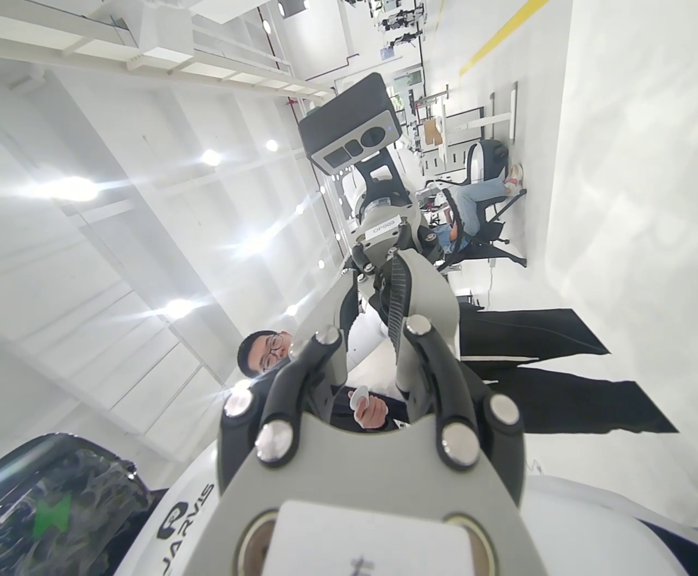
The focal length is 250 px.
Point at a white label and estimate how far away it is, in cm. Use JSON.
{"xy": [316, 539], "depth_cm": 4.7}
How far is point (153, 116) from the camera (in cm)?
407.9
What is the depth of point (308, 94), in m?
6.67
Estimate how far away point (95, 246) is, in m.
3.52
